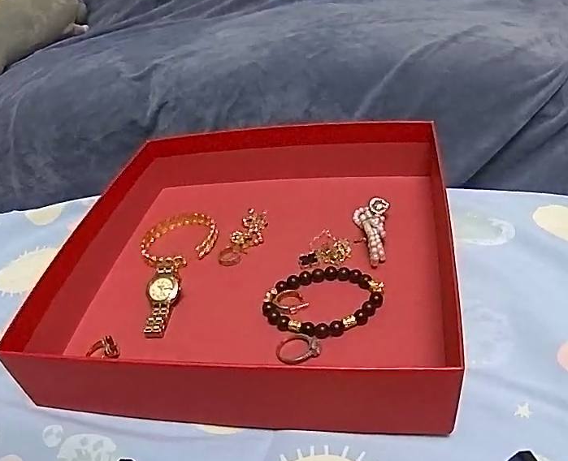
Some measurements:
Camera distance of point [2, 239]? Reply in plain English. It's 419 mm away.
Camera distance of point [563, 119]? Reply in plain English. It's 689 mm away.
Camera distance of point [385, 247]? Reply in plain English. It's 327 mm away.
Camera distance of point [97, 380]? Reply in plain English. It's 227 mm away.
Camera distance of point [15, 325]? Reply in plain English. It's 253 mm away.
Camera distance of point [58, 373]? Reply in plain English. It's 230 mm away.
